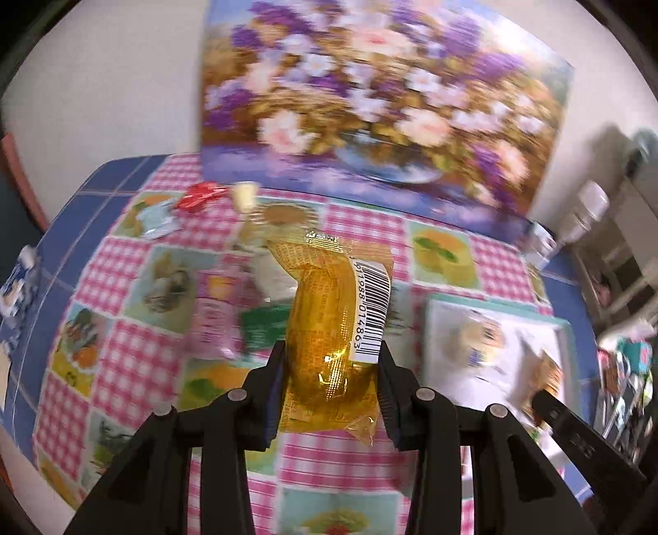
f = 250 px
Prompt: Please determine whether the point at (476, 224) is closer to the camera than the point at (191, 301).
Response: no

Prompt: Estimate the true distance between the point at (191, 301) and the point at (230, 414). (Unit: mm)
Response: 245

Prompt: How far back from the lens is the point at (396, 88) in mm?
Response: 262

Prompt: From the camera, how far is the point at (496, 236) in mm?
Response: 384

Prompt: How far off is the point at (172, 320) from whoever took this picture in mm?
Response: 254

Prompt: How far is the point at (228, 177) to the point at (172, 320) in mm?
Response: 255

